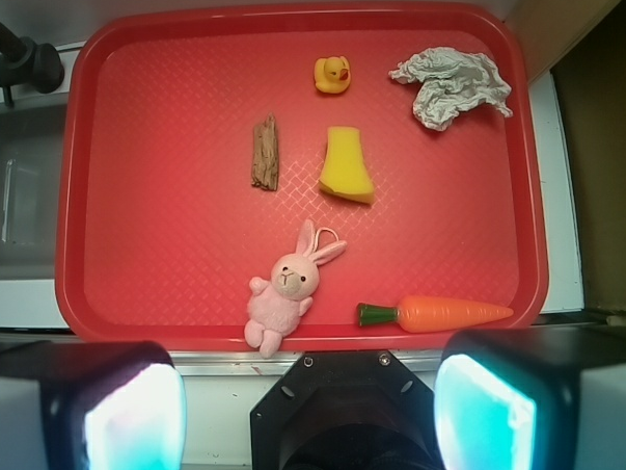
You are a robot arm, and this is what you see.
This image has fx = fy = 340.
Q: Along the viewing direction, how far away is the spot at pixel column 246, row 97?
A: 31.4 cm.
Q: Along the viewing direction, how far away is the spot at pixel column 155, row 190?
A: 30.3 cm.
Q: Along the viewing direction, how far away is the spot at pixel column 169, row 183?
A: 30.4 cm.
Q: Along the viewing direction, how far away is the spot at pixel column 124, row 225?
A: 29.9 cm.
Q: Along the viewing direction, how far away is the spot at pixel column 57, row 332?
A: 29.8 cm.
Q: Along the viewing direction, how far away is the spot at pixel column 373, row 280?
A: 28.9 cm.
